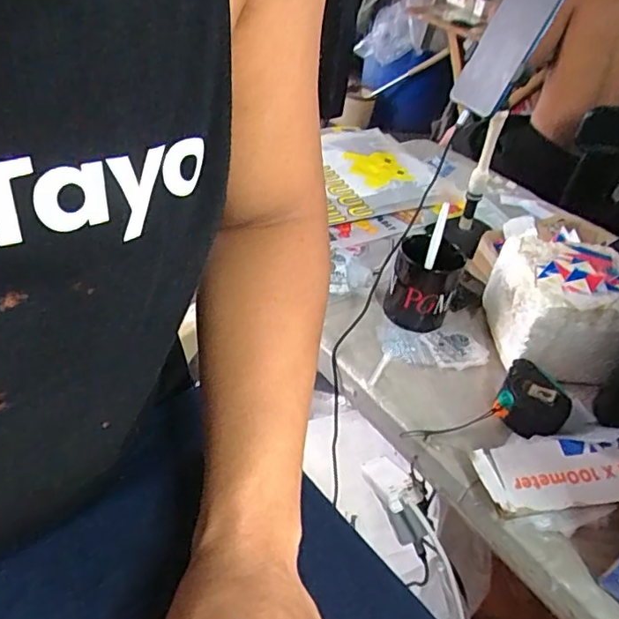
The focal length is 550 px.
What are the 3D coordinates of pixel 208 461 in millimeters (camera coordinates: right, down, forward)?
(-56, 85, 309)

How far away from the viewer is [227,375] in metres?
0.323

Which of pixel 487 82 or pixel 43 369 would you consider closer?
pixel 43 369

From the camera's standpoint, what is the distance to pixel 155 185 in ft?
0.717

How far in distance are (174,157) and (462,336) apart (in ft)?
1.840

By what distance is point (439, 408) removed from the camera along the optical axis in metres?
0.624

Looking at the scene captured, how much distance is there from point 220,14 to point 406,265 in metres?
0.515

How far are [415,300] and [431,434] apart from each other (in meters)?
0.180

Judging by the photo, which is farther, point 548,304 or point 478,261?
point 478,261

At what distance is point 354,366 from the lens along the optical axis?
0.648m

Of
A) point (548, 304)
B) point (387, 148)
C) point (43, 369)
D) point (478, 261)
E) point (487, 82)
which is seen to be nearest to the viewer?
point (43, 369)

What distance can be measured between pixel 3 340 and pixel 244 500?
0.145 m

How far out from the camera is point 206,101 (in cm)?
21.8

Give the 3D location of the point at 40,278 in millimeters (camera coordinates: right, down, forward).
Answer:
(-102, -12, 206)

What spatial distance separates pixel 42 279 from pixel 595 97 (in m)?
1.843

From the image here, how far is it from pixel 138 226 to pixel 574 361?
576 mm

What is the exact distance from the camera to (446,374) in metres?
0.667

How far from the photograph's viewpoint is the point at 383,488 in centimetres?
64.6

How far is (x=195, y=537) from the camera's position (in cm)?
29.1

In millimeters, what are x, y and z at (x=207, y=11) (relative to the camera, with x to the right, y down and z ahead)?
(-37, -109, 199)

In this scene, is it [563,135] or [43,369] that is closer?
[43,369]

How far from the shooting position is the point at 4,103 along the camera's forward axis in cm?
16.4

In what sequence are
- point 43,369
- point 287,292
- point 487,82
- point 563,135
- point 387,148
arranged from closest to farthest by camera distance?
point 43,369 < point 287,292 < point 487,82 < point 387,148 < point 563,135
